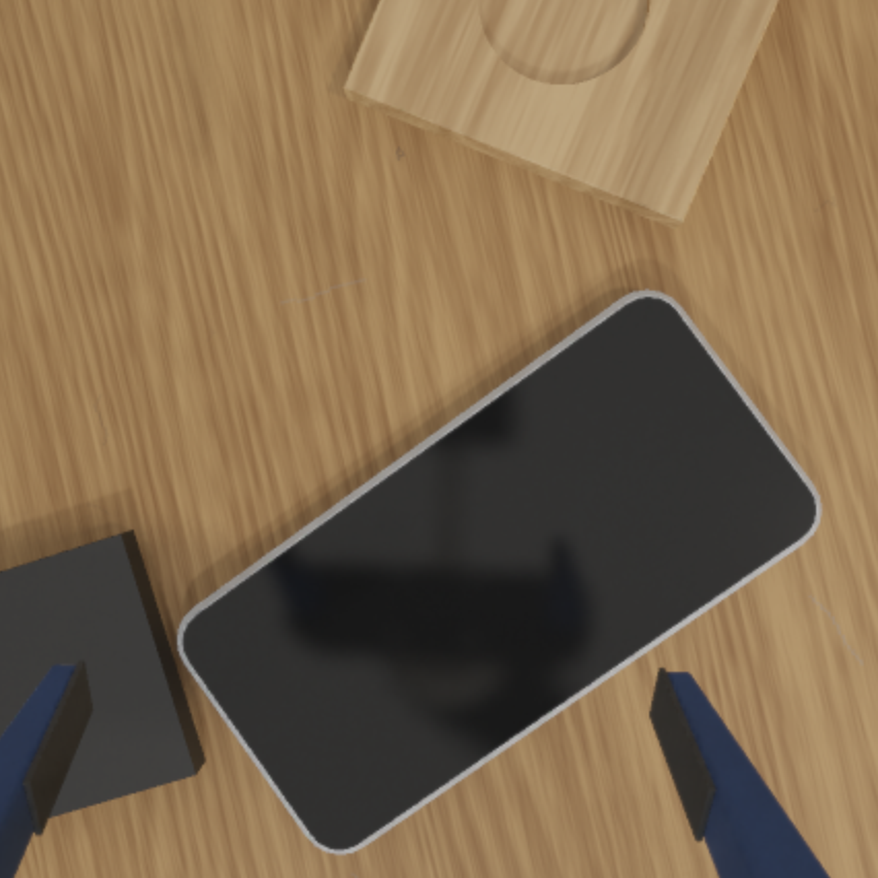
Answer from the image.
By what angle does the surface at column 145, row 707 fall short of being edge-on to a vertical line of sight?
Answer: Approximately 90°
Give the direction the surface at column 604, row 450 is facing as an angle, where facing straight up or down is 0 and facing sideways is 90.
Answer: Approximately 0°
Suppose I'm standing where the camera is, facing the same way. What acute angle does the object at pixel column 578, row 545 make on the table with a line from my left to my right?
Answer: Approximately 36°
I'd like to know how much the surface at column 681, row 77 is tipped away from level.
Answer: Approximately 0°
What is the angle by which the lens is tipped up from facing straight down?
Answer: Approximately 2°
